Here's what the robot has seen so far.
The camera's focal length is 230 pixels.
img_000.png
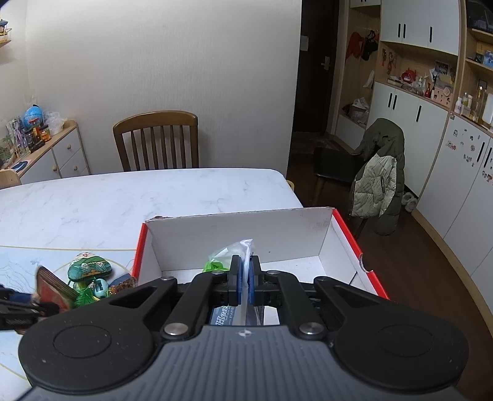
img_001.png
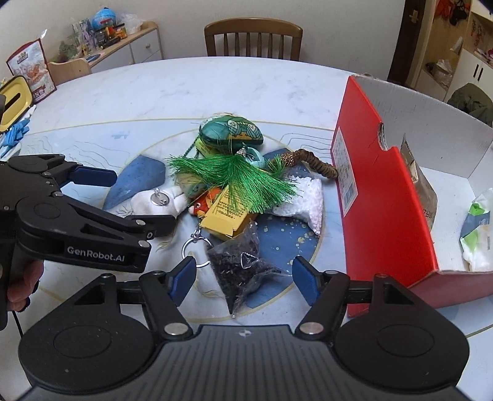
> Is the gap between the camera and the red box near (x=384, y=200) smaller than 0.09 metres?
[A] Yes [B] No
[B]
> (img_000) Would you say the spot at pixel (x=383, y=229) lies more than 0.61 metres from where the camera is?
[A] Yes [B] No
[A]
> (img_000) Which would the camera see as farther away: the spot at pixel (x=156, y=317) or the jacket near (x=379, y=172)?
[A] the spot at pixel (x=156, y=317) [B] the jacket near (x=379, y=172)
[B]
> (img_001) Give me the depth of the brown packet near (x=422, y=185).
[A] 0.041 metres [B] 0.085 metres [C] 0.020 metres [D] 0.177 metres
[D]
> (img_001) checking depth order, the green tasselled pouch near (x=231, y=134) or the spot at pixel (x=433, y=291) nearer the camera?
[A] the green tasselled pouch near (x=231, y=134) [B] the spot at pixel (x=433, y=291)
[B]
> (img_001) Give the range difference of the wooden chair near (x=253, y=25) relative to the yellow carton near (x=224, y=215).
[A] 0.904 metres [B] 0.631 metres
[B]
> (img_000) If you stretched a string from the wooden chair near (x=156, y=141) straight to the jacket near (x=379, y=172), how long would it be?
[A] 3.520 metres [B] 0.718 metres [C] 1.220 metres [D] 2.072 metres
[C]
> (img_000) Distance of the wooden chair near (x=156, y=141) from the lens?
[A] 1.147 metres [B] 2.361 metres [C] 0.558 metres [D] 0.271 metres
[A]
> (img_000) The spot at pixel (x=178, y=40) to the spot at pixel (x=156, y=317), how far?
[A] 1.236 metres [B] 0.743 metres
[A]
